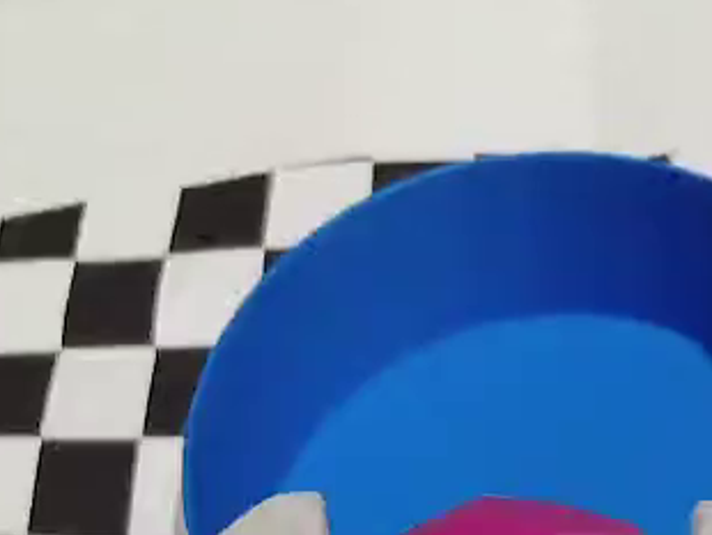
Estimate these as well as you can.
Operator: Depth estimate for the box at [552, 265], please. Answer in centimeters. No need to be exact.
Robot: 21 cm
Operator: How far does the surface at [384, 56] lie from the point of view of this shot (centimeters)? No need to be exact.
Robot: 27 cm
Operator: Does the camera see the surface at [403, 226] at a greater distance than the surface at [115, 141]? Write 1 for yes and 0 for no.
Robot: 0
